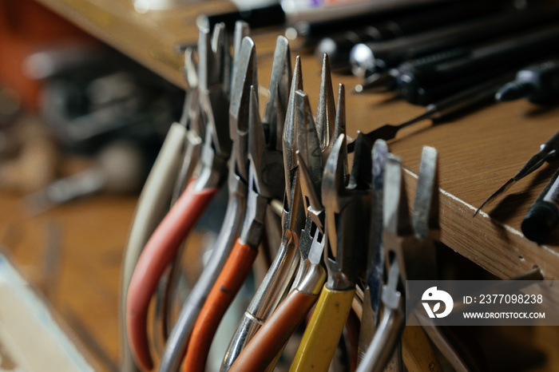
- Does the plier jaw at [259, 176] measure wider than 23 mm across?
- no
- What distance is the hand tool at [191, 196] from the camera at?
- 328 mm
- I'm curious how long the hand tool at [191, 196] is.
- 122 mm
